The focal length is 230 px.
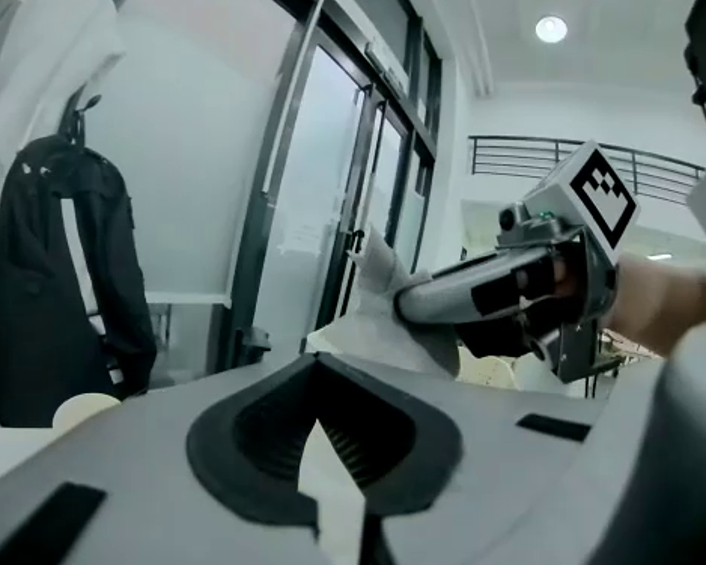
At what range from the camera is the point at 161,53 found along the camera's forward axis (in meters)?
0.404

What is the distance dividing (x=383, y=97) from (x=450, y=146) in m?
1.734

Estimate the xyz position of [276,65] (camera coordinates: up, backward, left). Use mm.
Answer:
(1164, -831, 372)

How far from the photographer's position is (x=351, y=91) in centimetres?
133.1

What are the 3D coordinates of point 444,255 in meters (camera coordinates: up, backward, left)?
(0.387, -3.452, -1.422)

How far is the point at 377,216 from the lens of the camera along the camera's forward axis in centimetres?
204.9

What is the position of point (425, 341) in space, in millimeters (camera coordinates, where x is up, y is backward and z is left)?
(-42, -161, -51)

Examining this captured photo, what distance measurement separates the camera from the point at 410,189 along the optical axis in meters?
2.621

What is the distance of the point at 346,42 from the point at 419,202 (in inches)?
85.08

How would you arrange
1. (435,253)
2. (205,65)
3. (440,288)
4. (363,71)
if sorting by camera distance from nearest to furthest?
(440,288), (205,65), (363,71), (435,253)

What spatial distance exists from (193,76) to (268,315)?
132.4 centimetres

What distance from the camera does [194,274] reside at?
2.964ft

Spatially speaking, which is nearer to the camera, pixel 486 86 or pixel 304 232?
pixel 304 232

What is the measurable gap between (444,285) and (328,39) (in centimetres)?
179.7

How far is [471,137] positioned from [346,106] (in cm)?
359.3

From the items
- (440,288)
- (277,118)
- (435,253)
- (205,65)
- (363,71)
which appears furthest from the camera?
(435,253)

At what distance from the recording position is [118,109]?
0.391m

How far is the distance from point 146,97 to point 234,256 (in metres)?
0.826

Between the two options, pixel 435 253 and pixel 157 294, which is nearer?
pixel 157 294

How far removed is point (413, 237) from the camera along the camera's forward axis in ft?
9.957

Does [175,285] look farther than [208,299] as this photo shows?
No

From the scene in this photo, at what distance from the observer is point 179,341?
976 mm

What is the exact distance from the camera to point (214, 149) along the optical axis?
772mm
